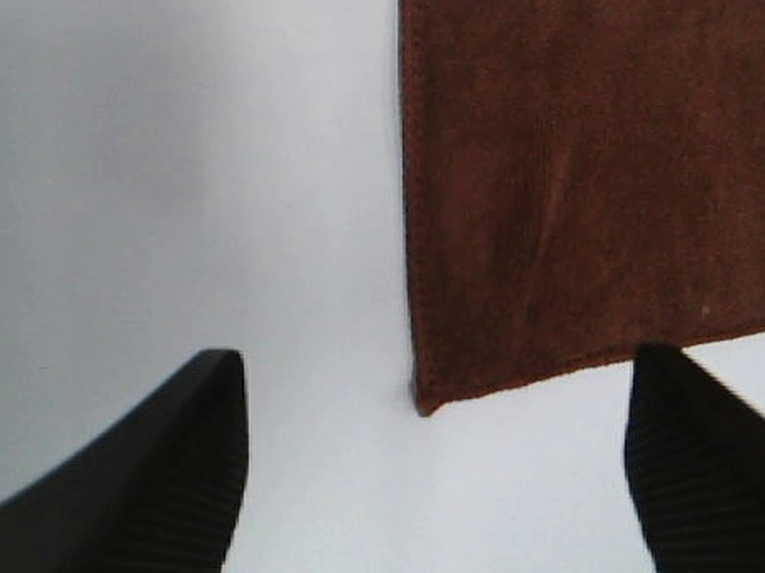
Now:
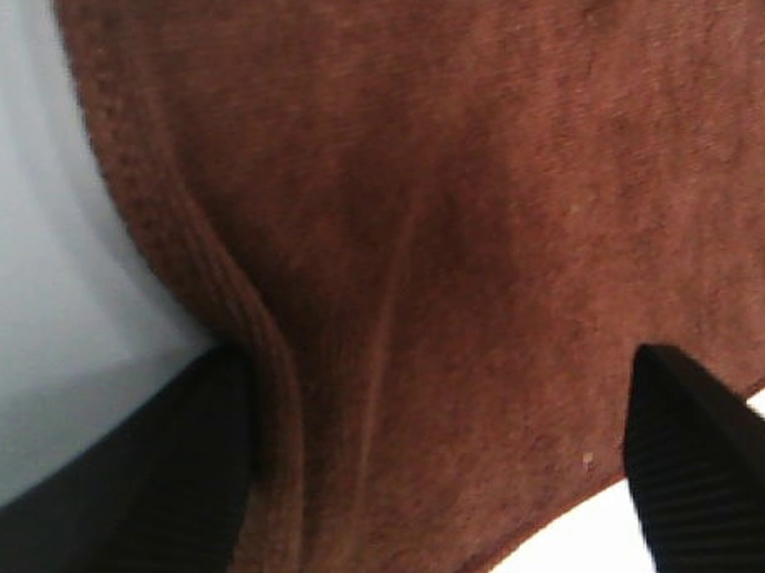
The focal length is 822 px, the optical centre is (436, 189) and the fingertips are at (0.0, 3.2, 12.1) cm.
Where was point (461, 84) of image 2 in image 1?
[629, 6]
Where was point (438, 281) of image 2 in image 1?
[605, 135]
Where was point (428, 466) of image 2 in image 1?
[588, 267]
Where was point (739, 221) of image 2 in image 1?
out of view
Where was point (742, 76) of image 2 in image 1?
out of view
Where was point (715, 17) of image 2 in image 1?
out of view
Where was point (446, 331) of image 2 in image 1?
[607, 175]
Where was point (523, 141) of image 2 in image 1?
[670, 55]
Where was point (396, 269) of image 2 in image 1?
[577, 123]
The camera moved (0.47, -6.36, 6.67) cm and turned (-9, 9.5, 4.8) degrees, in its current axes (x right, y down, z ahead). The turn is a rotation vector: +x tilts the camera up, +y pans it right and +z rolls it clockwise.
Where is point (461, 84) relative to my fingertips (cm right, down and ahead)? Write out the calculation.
Same point in image 1: (629, 6)
Lens distortion: small
Corrected for the turn = (629, 6) rotated by (9, -9.5, -4.8) degrees = (473, -140)
Disparity in y = -140 - 84 = -224 px
Pixels from centre = -140 - 189 = -329 px
Depth = (focal length * move down - pixels from centre * move ahead) / disparity = (822 * (-6.36) - (-329) * 6.67) / (-224) = (-5227.92 - (-2194.43)) / (-224) = -3033.49 / (-224) = 13.5 cm
Right of the camera = (x - centre x) * depth / focal length = (461 - 436) * 13.5 / 822 = 0.4 cm
Down from the camera = (y - centre y) * depth / focal length = (84 - 189) * 13.5 / 822 = -1.7 cm
Offset = (right, down, depth) - fingertips = (0.4, -1.7, 13.5) - (0.0, 3.2, 12.1) = (0.4, -4.9, 1.4) cm
Would closing now pinch that exact spot? no
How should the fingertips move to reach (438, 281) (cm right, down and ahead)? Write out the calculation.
Same point in image 1: (605, 135)
Lens distortion: small
Corrected for the turn = (605, 135) rotated by (9, -9.5, -4.8) degrees = (458, -3)
Disparity in y = -3 - 281 = -284 px
Pixels from centre = -3 - 189 = -192 px
Depth = (focal length * move down - pixels from centre * move ahead) / disparity = (822 * (-6.36) - (-192) * 6.67) / (-284) = (-5227.92 - (-1280.64)) / (-284) = -3947.28 / (-284) = 13.9 cm
Right of the camera = (x - centre x) * depth / focal length = (438 - 436) * 13.9 / 822 = 0.0 cm
Down from the camera = (y - centre y) * depth / focal length = (281 - 189) * 13.9 / 822 = 1.6 cm
Offset = (right, down, depth) - fingertips = (0.0, 1.6, 13.9) - (0.0, 3.2, 12.1) = (0.0, -1.6, 1.8) cm
Would closing now pinch that exact spot? no
